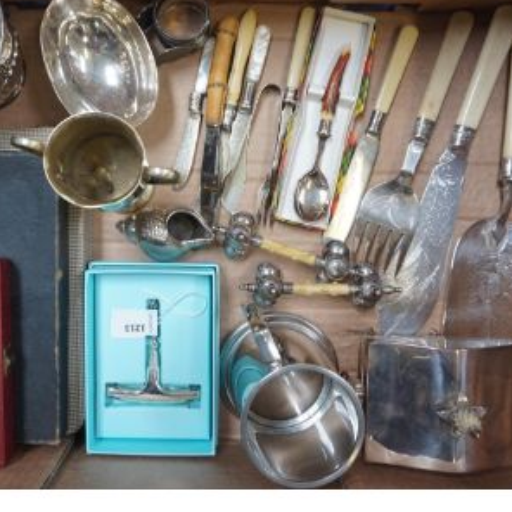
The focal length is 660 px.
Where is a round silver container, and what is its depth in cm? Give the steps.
Pixel: (293, 403)
Edges: (248, 324), (327, 483)
Size in the image = sqrt((327 - 248)^2 + (483 - 324)^2) = 178 px
Physical size ≈ 14.1 cm
Depth = focal length * physical size / size in the image = 660 * 14.1 / 178 = 52.3 cm
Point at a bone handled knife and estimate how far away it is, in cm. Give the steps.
Pixel: (447, 189)
Edges: (398, 331), (509, 6)
Size in the image = sqrt((509 - 398)^2 + (331 - 6)^2) = 343 px
Physical size ≈ 30.2 cm
Depth = focal length * physical size / size in the image = 660 * 30.2 / 343 = 58.1 cm
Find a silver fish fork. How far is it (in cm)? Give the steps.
Pixel: (398, 194)
Edges: (374, 263), (464, 11)
Size in the image = sqrt((464 - 374)^2 + (263 - 11)^2) = 268 px
Physical size ≈ 23.4 cm
Depth = focal length * physical size / size in the image = 660 * 23.4 / 268 = 57.6 cm
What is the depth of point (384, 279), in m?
0.577
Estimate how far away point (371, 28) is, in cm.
56.5
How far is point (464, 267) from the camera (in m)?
0.583
